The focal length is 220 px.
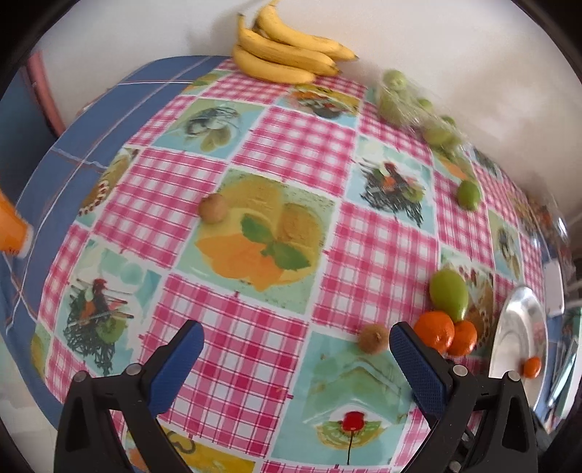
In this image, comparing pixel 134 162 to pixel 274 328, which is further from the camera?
pixel 134 162

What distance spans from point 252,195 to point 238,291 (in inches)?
3.60

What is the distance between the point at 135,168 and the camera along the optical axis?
19.9cm

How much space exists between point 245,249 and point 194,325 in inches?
3.84

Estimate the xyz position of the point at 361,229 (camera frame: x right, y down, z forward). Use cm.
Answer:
(6.3, -2.6, 20.8)

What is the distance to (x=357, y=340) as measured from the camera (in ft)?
0.556

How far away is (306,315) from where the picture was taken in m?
0.172

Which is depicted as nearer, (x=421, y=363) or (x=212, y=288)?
(x=421, y=363)

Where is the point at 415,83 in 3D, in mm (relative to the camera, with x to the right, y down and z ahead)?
(225, -323, 278)

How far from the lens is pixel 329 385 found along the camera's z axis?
15.3cm

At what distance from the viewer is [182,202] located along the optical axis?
0.628ft

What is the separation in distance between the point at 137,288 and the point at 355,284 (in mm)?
190

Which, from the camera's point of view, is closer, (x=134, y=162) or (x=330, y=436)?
(x=330, y=436)

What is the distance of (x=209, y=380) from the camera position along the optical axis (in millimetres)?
142

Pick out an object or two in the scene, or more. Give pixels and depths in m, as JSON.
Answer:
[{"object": "brown fruit", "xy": [373, 338], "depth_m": 0.152}]

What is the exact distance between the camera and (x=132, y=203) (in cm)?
18.4

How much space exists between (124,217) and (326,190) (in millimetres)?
211

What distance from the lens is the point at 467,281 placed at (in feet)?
0.679
